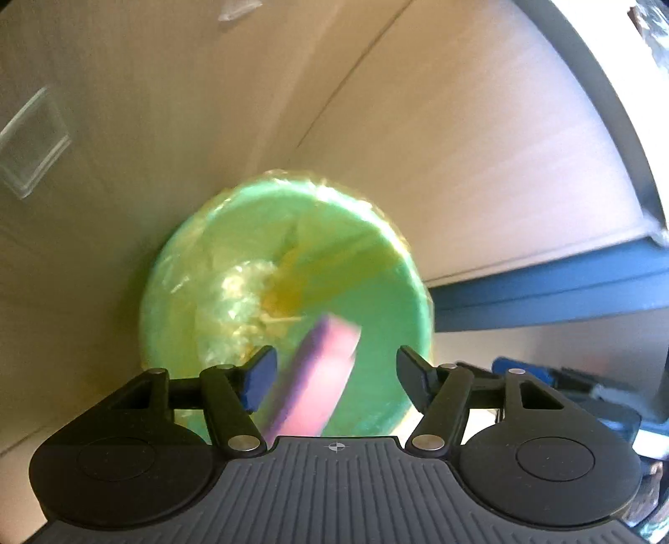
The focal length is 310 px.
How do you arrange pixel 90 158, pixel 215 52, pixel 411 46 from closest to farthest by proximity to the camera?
pixel 90 158 → pixel 215 52 → pixel 411 46

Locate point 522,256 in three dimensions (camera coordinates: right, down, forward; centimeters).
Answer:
(28.0, -3.2, 41.2)

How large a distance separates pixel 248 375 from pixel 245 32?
0.159 m

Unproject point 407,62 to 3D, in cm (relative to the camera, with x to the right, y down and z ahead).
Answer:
(6.6, -20.2, 23.8)

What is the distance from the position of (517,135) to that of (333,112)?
20.9cm

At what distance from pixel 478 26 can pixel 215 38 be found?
21.1cm

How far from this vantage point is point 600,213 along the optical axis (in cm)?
26.6

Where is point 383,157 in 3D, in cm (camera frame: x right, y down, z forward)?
(5.8, -15.1, 37.0)

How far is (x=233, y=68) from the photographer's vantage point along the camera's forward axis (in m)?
0.137

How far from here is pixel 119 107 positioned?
0.277ft

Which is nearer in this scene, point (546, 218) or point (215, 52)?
point (215, 52)

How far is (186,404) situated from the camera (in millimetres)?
84

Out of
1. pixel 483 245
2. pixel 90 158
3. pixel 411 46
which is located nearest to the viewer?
pixel 90 158

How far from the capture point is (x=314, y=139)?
15.19 inches

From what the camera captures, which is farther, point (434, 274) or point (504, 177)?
point (434, 274)

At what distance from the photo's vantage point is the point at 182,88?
0.113 meters

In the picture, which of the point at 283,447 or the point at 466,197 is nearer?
the point at 283,447

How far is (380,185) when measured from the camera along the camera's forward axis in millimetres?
421

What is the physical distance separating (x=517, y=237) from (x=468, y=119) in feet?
0.645

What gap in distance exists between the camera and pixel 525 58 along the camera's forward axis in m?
0.179

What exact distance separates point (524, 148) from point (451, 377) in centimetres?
28.5

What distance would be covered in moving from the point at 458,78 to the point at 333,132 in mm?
174

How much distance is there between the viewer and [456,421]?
0.069 metres
